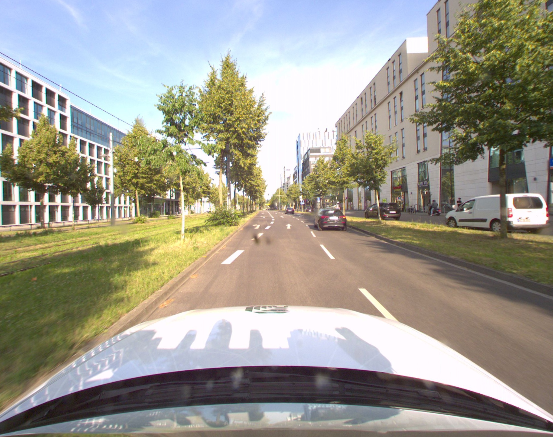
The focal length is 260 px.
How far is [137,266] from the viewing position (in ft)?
20.3

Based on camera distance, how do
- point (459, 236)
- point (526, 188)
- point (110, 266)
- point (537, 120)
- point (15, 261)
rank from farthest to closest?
point (526, 188) → point (459, 236) → point (537, 120) → point (15, 261) → point (110, 266)

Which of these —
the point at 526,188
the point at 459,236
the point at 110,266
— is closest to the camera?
the point at 110,266

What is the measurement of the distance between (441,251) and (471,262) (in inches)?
64.2

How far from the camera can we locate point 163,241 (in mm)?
10859

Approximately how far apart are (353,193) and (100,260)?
62.4 m

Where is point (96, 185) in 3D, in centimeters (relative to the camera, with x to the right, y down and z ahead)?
(-2693, -483, 3763)

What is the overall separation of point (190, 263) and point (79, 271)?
2.49 m

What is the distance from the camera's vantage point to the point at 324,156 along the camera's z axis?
38.9 m

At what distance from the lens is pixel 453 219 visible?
49.3 feet

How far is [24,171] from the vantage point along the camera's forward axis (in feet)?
82.6

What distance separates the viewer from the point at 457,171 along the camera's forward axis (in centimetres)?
3040

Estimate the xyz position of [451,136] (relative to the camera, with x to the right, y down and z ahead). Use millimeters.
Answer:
(5907, -2750, 9125)

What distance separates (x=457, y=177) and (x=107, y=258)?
113 ft

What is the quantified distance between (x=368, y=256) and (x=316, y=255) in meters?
1.60

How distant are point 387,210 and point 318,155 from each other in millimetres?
17800

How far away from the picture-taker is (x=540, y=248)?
8093 millimetres

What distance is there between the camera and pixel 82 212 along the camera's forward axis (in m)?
52.6

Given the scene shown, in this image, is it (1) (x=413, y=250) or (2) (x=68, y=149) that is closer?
(1) (x=413, y=250)

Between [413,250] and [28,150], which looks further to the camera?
[28,150]

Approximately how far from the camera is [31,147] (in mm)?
26922

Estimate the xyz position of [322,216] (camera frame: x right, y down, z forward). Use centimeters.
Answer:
(283, -13, 1649)

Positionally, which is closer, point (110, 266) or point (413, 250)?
point (110, 266)
